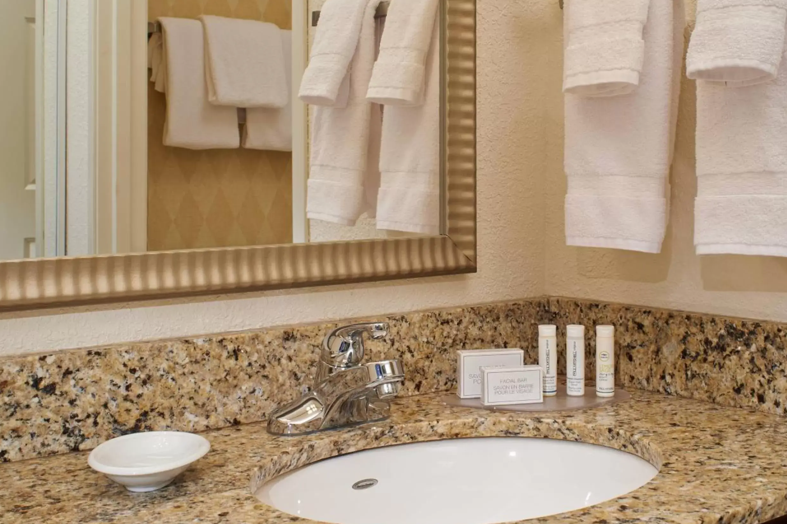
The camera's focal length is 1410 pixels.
estimated width of the lotion bottle with green label near column 605, row 361 - 0.02 metres.
est. length of the boxed facial bar soap near column 481, row 361 - 0.08 metres.
the lotion bottle with green label near column 605, row 361 estimated length - 0.08 metres.
longest extent of the white ceramic soap dish - 0.12 metres.
farther from camera (the boxed facial bar soap near column 481, row 361 vs the white ceramic soap dish) - The boxed facial bar soap.
d(the bathroom sink near column 456, row 483, the white hand towel near column 627, row 132) - 0.43 metres.
